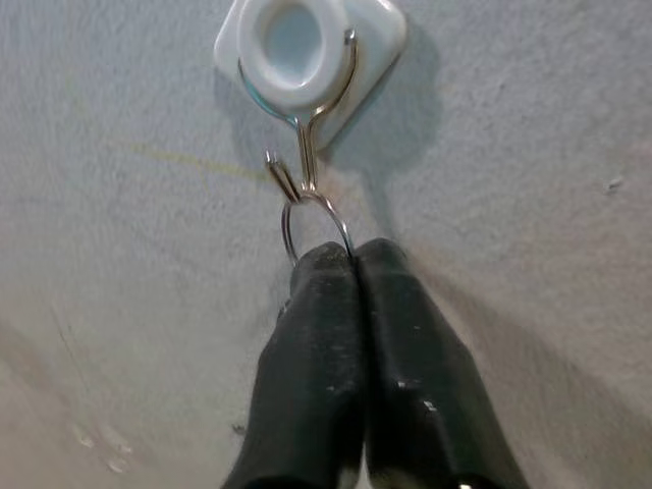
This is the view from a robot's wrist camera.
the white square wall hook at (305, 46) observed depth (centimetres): 10.4
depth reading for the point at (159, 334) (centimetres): 18.6
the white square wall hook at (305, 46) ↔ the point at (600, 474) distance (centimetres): 15.3
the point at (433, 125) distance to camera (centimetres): 10.3
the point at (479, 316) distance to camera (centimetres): 12.0
